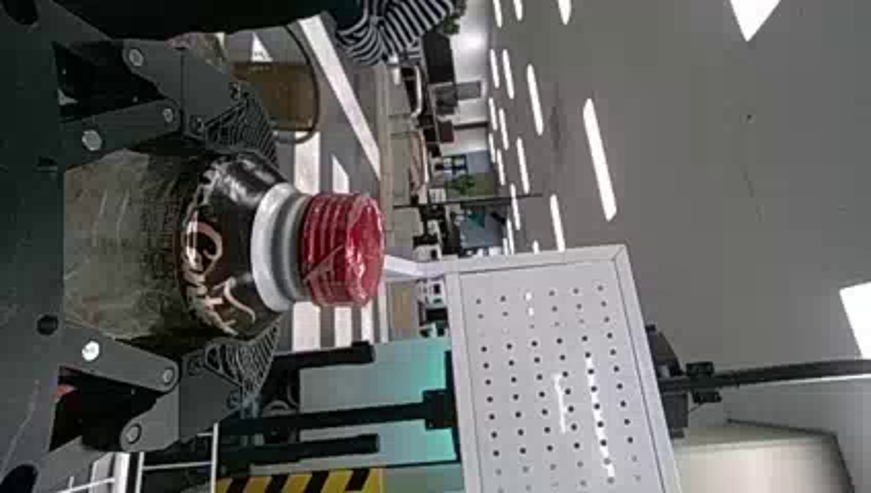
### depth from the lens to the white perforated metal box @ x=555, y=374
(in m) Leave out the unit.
0.431

